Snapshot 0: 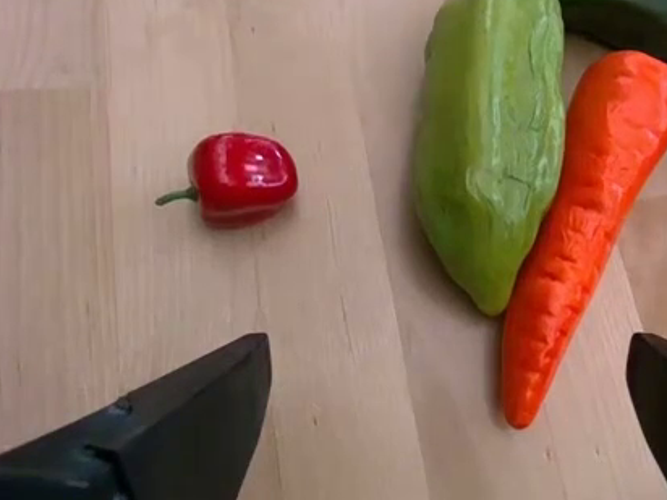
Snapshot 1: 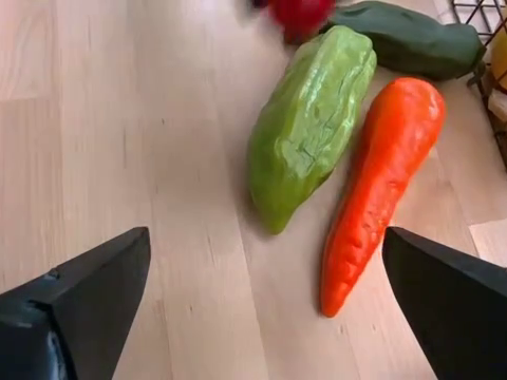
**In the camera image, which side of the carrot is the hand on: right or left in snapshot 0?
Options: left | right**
left

